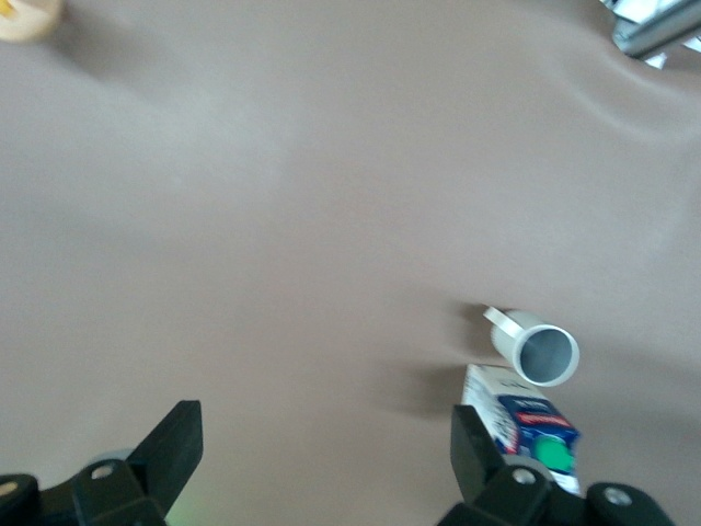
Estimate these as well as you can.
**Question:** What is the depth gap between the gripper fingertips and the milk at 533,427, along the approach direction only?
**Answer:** 29.0 cm

